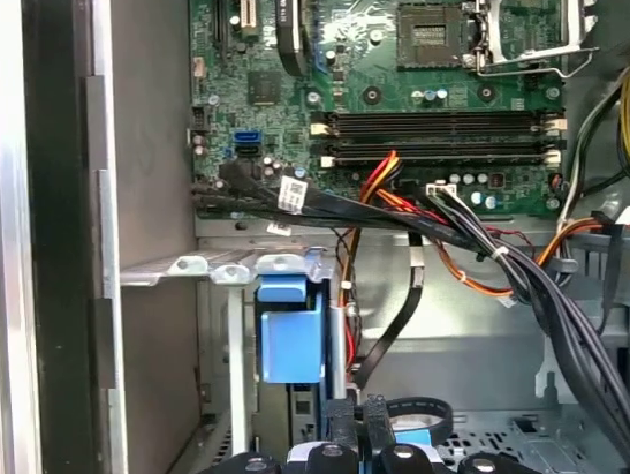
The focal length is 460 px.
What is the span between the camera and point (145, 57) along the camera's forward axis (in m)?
0.24

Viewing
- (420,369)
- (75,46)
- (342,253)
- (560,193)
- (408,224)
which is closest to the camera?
(75,46)

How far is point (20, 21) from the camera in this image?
150mm

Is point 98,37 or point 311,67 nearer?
point 98,37

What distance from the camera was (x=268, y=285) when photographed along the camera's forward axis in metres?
0.17

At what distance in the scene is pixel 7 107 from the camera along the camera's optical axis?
0.33 metres

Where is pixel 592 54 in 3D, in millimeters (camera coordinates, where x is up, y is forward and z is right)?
(109, 265, 166)

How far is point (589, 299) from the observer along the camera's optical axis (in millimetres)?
252

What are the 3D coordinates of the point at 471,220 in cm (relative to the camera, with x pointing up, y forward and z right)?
(0.9, 24.4, 8.4)

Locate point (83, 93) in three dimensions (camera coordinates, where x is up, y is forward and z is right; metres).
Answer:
(0.048, 0.153, -0.077)

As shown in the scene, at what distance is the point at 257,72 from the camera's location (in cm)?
30.0

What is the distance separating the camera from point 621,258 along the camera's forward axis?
0.23 m

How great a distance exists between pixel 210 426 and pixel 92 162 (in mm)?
223

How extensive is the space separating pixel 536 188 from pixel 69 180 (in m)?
0.27

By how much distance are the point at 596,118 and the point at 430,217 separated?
5.43 inches

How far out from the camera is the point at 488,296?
0.32 meters

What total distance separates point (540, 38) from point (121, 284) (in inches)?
11.27

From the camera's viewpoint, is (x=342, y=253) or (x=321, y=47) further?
(x=321, y=47)

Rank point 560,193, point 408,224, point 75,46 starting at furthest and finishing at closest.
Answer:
1. point 560,193
2. point 408,224
3. point 75,46

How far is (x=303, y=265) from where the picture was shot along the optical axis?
0.17 m

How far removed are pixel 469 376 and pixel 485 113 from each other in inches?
7.16

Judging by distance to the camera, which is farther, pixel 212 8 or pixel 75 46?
pixel 212 8

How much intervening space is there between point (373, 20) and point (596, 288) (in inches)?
8.39
